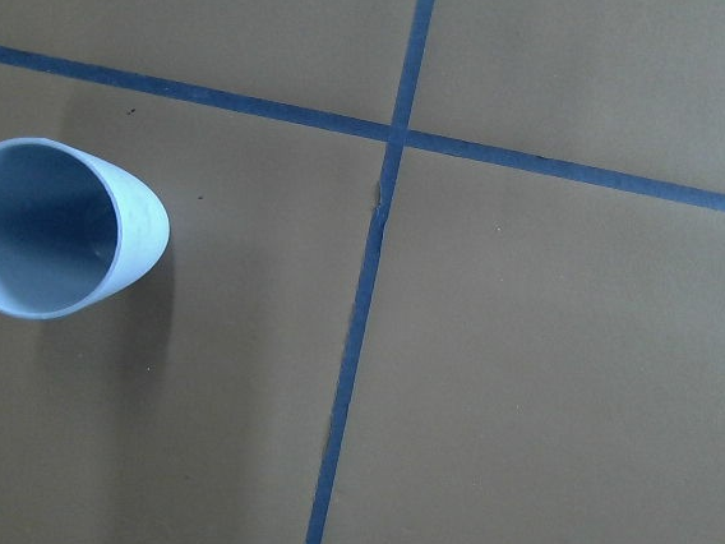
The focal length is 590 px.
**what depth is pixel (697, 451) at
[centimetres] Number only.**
37.5

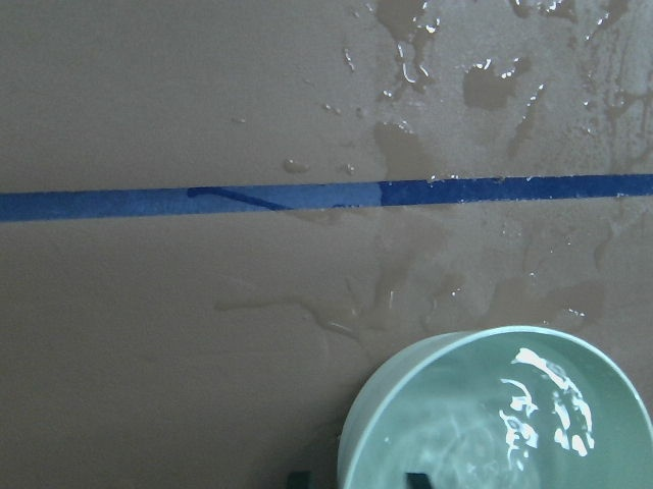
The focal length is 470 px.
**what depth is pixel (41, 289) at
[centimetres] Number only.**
16.2

